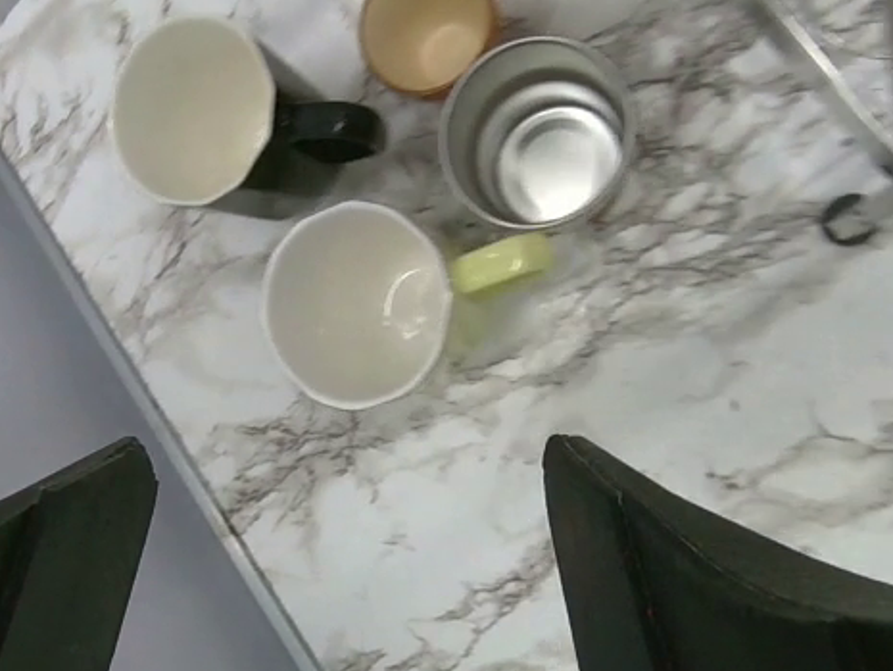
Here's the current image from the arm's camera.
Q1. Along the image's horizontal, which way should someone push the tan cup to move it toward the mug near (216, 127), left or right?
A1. Left.

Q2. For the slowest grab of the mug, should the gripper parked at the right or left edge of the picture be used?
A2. Right.

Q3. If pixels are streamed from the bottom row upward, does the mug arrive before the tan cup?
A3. Yes.

